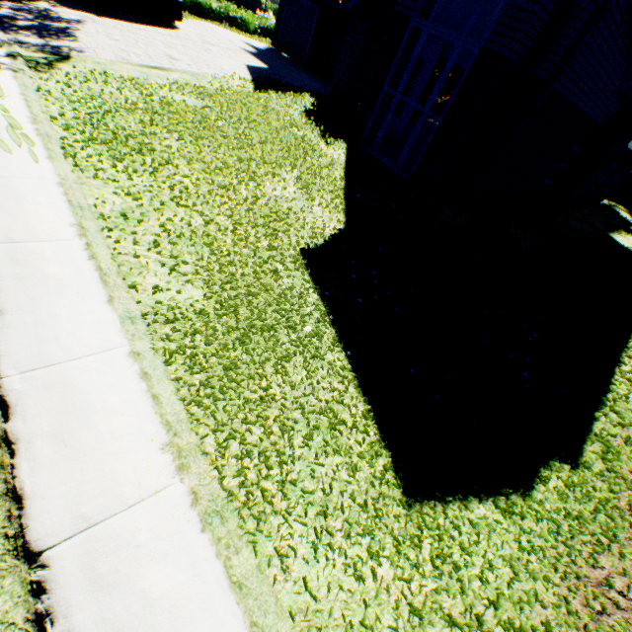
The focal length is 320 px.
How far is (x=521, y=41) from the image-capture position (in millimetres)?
7566

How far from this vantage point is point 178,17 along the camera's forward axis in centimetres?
1598

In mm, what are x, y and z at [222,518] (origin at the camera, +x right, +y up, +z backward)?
(-892, -1939, -3020)

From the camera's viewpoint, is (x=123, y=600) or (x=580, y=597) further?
(x=580, y=597)

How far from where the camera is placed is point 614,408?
5707 mm

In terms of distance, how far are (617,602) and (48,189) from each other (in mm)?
9926

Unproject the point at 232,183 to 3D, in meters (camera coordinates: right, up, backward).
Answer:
(-2.04, 3.25, -7.73)

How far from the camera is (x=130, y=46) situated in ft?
40.0

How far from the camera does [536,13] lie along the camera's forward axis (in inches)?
282

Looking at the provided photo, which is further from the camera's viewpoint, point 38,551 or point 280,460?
point 280,460

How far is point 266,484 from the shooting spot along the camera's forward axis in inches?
136

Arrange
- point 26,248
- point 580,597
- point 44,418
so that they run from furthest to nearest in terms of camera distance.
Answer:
1. point 26,248
2. point 580,597
3. point 44,418

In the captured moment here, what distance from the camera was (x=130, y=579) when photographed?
8.33 feet

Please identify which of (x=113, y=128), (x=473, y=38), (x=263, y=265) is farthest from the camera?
(x=473, y=38)

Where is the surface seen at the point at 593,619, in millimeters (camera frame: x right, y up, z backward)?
(3120, -3408, -3547)

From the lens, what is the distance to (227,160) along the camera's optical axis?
27.6ft

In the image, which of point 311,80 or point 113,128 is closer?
point 113,128

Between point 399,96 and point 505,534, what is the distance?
1139 cm

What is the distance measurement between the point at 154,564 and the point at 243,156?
9.01 metres

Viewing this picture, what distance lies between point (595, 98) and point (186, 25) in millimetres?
19850

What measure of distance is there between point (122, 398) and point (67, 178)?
477cm

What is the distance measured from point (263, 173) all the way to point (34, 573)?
843cm

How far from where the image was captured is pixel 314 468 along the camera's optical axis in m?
3.70
